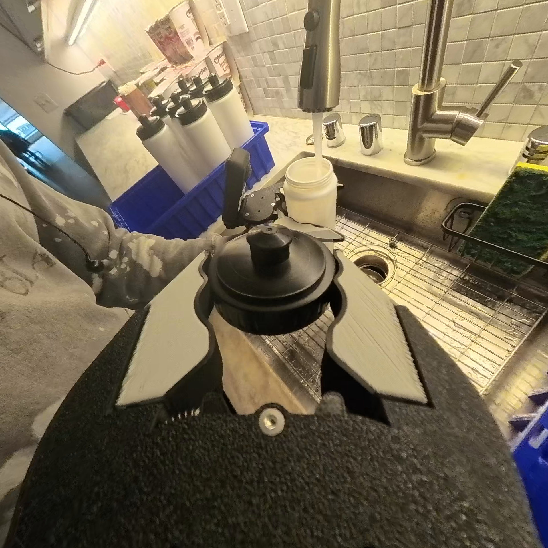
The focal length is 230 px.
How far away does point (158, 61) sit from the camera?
1.094m

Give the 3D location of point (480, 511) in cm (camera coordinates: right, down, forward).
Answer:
(3.8, 4.4, 4.3)

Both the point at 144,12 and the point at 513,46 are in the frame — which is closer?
the point at 513,46

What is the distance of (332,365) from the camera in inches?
2.83

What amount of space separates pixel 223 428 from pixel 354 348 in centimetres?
4.5

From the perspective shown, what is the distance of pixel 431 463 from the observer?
0.046m

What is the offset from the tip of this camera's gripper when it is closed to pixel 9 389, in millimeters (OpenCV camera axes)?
(-223, 112, 41)

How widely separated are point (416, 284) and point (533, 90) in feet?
1.095

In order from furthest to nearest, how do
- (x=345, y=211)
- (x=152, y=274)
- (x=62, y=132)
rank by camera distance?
(x=62, y=132) → (x=345, y=211) → (x=152, y=274)

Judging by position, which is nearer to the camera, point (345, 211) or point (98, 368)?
point (98, 368)

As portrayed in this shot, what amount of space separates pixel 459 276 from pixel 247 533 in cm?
55.9

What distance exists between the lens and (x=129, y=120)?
1.671 m

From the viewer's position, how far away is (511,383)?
13.65 inches

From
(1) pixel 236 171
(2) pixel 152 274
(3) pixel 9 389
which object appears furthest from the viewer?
(2) pixel 152 274

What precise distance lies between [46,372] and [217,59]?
2.911ft

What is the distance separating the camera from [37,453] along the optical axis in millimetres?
50

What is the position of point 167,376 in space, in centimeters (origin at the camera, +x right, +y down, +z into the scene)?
(-3.0, 2.9, 6.5)

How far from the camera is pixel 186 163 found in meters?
0.557

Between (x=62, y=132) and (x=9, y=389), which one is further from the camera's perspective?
(x=62, y=132)

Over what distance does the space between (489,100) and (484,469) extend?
1.501ft

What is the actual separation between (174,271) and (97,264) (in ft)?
0.370

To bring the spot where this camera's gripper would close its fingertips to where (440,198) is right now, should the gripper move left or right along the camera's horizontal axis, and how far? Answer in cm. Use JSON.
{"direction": "right", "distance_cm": 30.5}

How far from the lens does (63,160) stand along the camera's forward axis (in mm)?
4148

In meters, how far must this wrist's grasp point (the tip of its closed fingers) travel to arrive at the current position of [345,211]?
0.569

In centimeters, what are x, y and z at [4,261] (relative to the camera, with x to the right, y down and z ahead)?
(-27.4, -1.2, 23.3)

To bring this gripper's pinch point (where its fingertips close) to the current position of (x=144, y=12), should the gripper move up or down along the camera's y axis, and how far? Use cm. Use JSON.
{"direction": "up", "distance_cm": 101.4}

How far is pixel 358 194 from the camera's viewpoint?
1.902 ft
